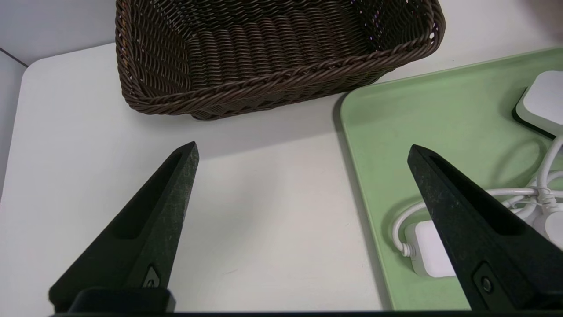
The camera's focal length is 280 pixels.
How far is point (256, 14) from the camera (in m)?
0.377
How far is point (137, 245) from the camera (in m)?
0.071
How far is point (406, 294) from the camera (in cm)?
26.4
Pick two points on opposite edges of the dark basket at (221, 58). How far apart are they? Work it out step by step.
True span ≈ 27.1 cm
Opposite edges: (117, 59), (415, 59)
Span in the image = 415 - 117 = 298 px
